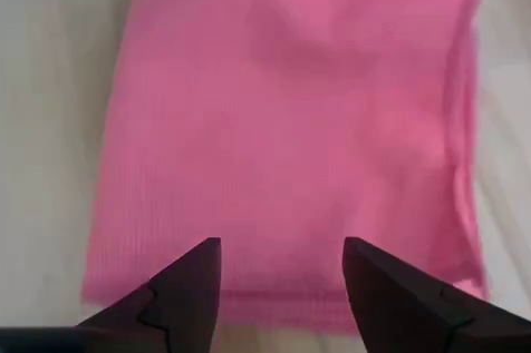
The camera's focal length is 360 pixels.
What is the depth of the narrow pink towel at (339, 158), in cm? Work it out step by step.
Physical size ≈ 16.1 cm
Edge pixels: (102, 158), (472, 158)
Size in the image = 472 - 102 = 370 px
Depth = focal length × physical size / size in the image = 360 × 16.1 / 370 = 15.7 cm
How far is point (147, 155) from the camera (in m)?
0.139
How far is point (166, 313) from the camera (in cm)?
6.2
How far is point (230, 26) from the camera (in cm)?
15.9
